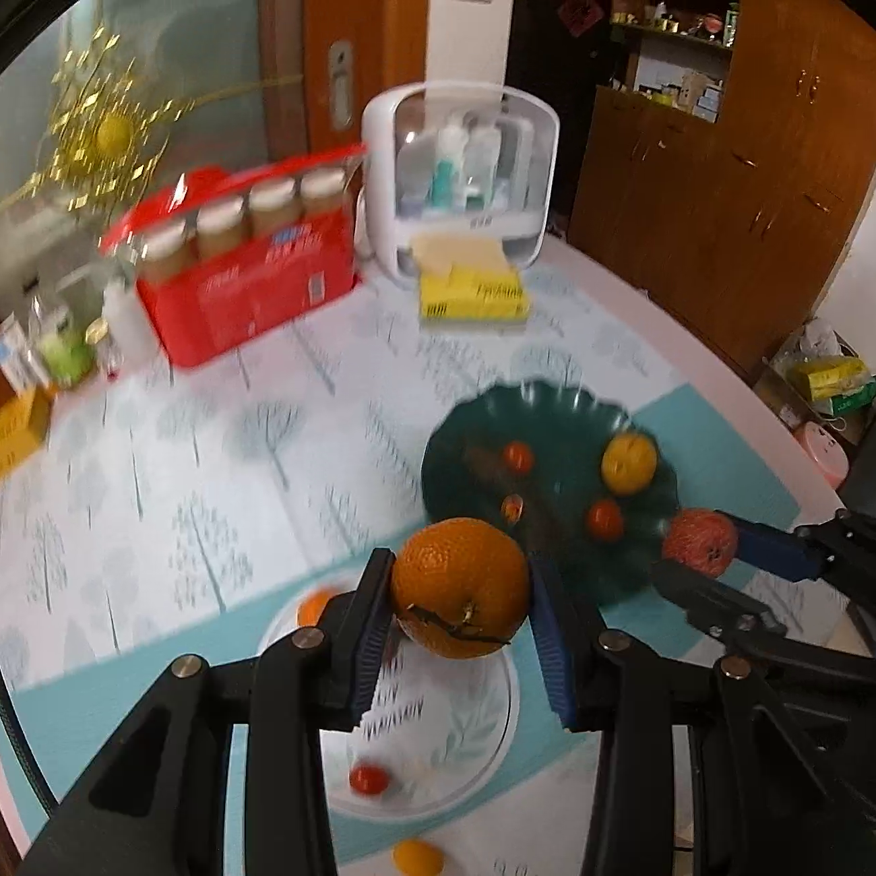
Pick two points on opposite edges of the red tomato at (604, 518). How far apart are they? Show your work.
Real size ~ 3.6 cm
Edges: (604, 498), (604, 542)
Size in the image = 542 - 498 = 44 px
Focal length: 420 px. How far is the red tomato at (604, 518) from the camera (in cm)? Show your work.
Depth = focal length * real size / size in the image = 420 * 3.6 / 44 = 34.4 cm
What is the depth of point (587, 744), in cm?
24.4
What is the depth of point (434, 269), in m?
0.46
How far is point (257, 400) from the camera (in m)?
0.42
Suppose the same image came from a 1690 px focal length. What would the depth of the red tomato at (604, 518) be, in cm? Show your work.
Depth = focal length * real size / size in the image = 1690 * 3.6 / 44 = 138.3 cm
